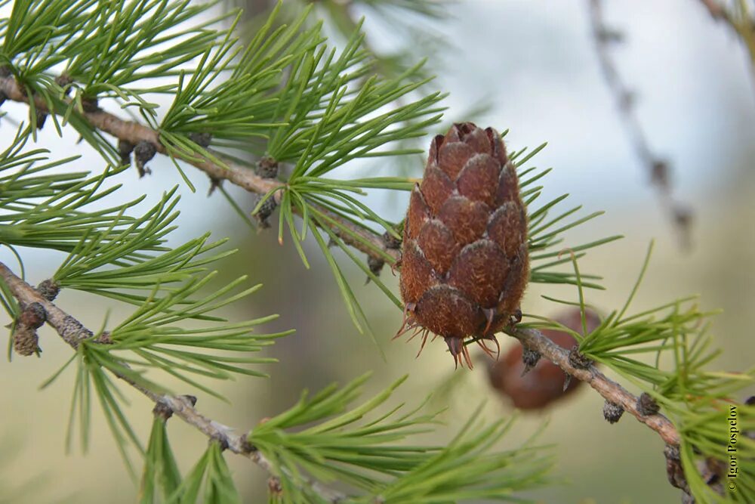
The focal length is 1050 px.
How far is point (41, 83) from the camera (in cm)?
14.9
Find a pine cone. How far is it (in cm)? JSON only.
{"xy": [464, 242], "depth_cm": 12.6}
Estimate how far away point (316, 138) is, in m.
0.144
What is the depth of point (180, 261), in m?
0.135
